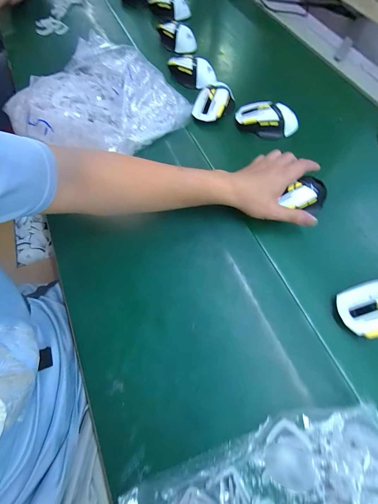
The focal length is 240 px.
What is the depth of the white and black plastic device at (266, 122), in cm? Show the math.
Edges: (234, 117), (299, 123)
Actual span: about 12.8 cm
Apparent span = sqrt((299 - 234)^2 + (123 - 117)^2) = 65 px
Distance = focal length * actual span / apparent span = 240 * 12.8 / 65 = 47.3 cm
